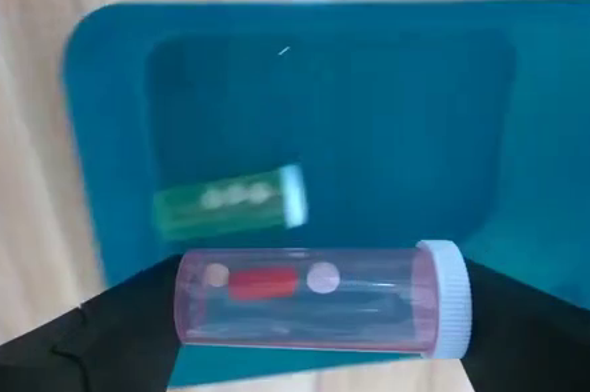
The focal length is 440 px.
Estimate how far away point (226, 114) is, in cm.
18.6
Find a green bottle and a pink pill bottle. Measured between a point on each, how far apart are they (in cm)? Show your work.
Green bottle: at (231, 203), depth ≈ 18.4 cm
Pink pill bottle: at (298, 296), depth ≈ 9.2 cm
Gap across the image ≈ 2.9 cm
Depth gap = 18.4 - 9.2 = 9.2 cm
Total distance = √(gap across the image² + depth gap²) = √(2.9² + 9.2²) = 9.6 cm
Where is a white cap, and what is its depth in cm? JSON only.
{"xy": [457, 302], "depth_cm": 9.0}
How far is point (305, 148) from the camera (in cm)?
19.6
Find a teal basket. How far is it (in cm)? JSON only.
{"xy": [566, 112], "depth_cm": 20.5}
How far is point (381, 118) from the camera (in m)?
0.195
